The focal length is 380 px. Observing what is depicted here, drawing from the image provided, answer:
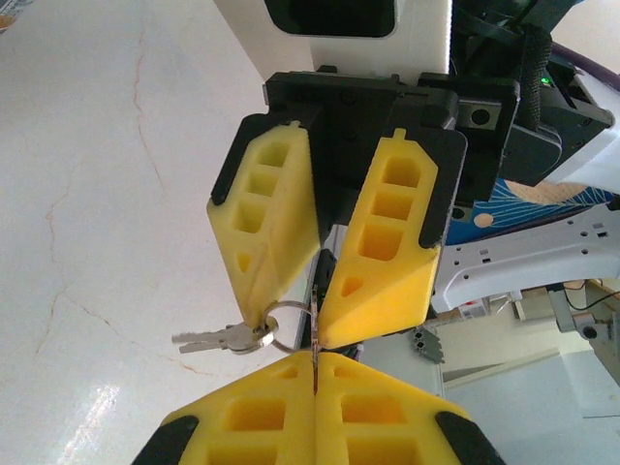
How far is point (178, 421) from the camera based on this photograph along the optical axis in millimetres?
62

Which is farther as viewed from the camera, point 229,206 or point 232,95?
point 232,95

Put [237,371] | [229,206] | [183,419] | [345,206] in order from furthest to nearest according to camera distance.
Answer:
[237,371] → [345,206] → [229,206] → [183,419]

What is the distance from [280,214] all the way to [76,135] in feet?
0.766

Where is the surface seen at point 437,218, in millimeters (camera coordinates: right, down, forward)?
(36, -3, 107)

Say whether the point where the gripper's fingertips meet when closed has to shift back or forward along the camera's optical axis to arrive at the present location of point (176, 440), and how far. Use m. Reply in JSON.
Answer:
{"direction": "back", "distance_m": 0.036}

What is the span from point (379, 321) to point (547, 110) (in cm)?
18.0

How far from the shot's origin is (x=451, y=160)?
0.115 metres

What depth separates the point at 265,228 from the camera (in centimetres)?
11.7

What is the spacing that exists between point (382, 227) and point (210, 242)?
28.4 centimetres

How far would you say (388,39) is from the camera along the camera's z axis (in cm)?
13.0

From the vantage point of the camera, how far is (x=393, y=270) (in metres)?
0.103

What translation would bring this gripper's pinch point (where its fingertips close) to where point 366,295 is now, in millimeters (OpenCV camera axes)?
(13, -17, 8)

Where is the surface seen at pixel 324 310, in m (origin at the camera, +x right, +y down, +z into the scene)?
(0.004, 0.022, 0.103)

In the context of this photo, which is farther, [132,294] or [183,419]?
[132,294]

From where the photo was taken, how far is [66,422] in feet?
0.700

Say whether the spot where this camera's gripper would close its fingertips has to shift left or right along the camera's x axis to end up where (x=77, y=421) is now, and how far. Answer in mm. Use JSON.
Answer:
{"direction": "left", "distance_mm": 137}

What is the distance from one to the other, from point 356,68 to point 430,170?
0.061 metres

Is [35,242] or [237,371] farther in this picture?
[237,371]

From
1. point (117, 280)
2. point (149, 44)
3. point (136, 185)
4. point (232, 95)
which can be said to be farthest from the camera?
point (232, 95)

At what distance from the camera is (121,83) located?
12.96 inches

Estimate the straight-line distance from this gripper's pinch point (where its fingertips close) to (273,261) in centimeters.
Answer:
3.9

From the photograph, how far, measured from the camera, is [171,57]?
40.3cm

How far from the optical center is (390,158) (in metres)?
0.119

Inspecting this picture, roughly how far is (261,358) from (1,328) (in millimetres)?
226

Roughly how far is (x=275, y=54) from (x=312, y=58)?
0.508 meters

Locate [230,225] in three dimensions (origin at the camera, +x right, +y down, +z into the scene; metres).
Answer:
(-0.025, -0.002, 0.119)
